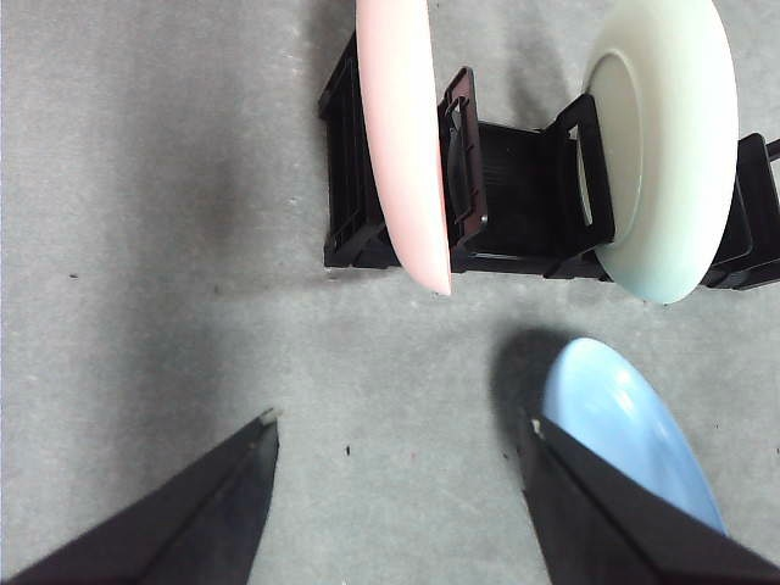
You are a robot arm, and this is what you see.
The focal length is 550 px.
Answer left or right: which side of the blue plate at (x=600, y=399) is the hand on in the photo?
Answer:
Left.
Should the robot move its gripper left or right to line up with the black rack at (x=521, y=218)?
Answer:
Right.
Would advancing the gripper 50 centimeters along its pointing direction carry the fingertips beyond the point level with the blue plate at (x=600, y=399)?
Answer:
Yes.
